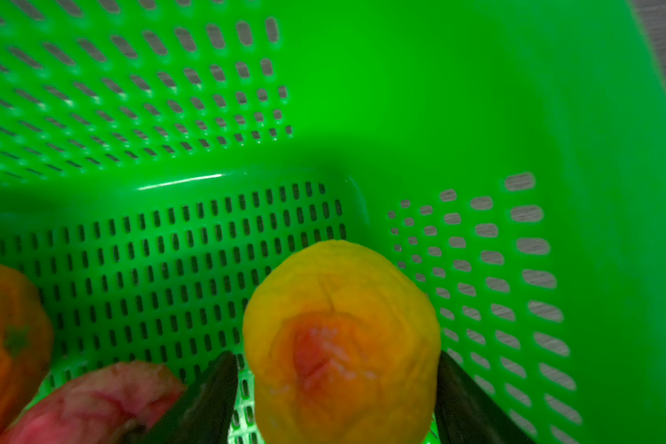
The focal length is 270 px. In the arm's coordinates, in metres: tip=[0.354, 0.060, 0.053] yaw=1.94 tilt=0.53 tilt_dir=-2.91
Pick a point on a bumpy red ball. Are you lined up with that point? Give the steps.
Bumpy red ball: at (94, 399)
Going straight down, the gripper lands at: (341, 363)
Gap right in the picture ≈ -0.076 m
Gap up in the picture ≈ -0.004 m
Picture right, in the arm's axes = (cos(yaw), sin(yaw)) = (cos(1.94), sin(1.94)) = (-0.361, 0.933)
Picture up, in the arm's axes = (-sin(yaw), cos(yaw)) = (-0.933, -0.361)
Move = gap right * picture right + gap up * picture up = -0.076 * (-0.361, 0.933) + (-0.004) * (-0.933, -0.361) = (0.031, -0.069) m
Target = tip + move = (0.354, 0.060) + (0.031, -0.069) = (0.385, -0.009) m
Length of the move = sqrt(0.031^2 + (-0.069)^2) = 0.076 m
Lined up (within 0.02 m)? 0.076 >= 0.02, so no
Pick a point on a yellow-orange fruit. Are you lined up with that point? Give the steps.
Yellow-orange fruit: at (342, 334)
Going straight down, the gripper lands at: (341, 363)
Gap right in the picture ≈ -0.001 m
Gap up in the picture ≈ 0.017 m
Picture right, in the arm's axes = (cos(yaw), sin(yaw)) = (cos(1.94), sin(1.94)) = (-0.361, 0.933)
Picture up, in the arm's axes = (-sin(yaw), cos(yaw)) = (-0.933, -0.361)
Move = gap right * picture right + gap up * picture up = -0.001 * (-0.361, 0.933) + 0.017 * (-0.933, -0.361) = (-0.016, -0.007) m
Target = tip + move = (0.354, 0.060) + (-0.016, -0.007) = (0.338, 0.053) m
Length of the move = sqrt((-0.016)^2 + (-0.007)^2) = 0.017 m
Lined up (within 0.02 m)? 0.017 < 0.02, so yes
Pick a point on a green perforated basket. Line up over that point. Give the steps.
Green perforated basket: at (588, 94)
Going straight down, the gripper lands at: (341, 363)
Gap right in the picture ≈ 0.041 m
Gap up in the picture ≈ 0.067 m
Picture right, in the arm's axes = (cos(yaw), sin(yaw)) = (cos(1.94), sin(1.94)) = (-0.361, 0.933)
Picture up, in the arm's axes = (-sin(yaw), cos(yaw)) = (-0.933, -0.361)
Move = gap right * picture right + gap up * picture up = 0.041 * (-0.361, 0.933) + 0.067 * (-0.933, -0.361) = (-0.077, 0.014) m
Target = tip + move = (0.354, 0.060) + (-0.077, 0.014) = (0.277, 0.074) m
Length of the move = sqrt((-0.077)^2 + 0.014^2) = 0.078 m
Already lined up (within 0.02 m)? 0.078 >= 0.02, so no
